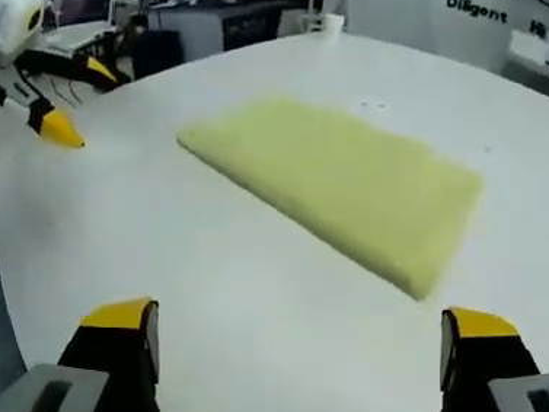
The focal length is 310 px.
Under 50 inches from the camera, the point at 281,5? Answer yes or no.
No.
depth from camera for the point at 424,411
15.7 centimeters.
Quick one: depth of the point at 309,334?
21.3 centimeters.
